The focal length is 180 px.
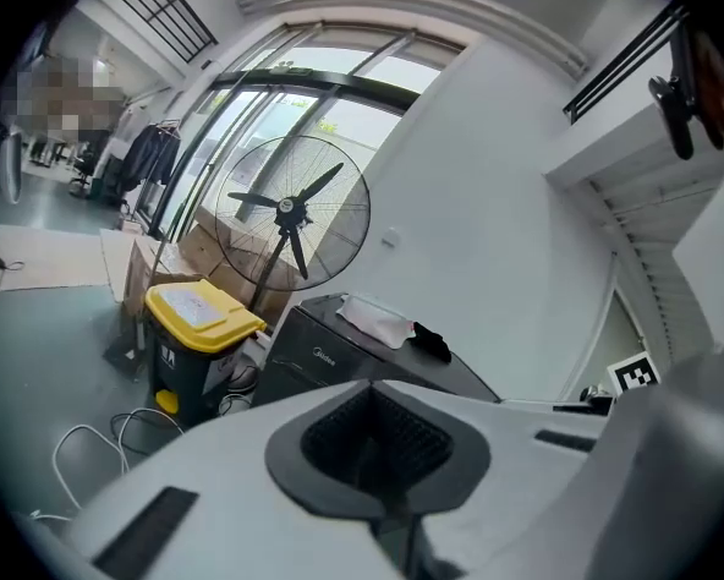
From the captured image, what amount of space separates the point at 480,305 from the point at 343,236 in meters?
0.920

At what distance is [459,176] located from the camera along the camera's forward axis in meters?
1.019

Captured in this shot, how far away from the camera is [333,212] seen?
0.978 meters

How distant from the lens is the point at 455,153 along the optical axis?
1.015m

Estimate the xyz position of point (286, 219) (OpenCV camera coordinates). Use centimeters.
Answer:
(-34.8, -32.4, 79.4)

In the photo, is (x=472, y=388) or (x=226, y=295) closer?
(x=472, y=388)

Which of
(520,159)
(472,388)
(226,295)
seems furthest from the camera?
(520,159)

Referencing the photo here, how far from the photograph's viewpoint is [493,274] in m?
1.011

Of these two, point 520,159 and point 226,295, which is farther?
point 520,159

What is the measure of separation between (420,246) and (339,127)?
149.7 centimetres

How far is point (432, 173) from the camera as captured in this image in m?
1.042

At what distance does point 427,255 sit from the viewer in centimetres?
106.6

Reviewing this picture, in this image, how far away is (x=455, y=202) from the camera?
1.030 meters

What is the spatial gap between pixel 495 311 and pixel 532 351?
1.532ft

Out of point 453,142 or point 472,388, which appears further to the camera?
point 453,142

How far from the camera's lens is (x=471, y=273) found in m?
1.032

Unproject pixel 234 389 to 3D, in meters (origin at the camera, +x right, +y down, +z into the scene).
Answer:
(-0.735, 0.564, 0.862)

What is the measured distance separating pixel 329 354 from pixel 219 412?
36.11 inches

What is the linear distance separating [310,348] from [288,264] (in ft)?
2.360

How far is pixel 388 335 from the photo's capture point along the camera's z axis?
0.402m

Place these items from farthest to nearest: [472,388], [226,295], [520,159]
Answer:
[520,159], [226,295], [472,388]

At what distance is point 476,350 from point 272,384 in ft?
3.868

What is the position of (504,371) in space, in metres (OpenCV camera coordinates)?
(0.985, 0.566, 1.016)
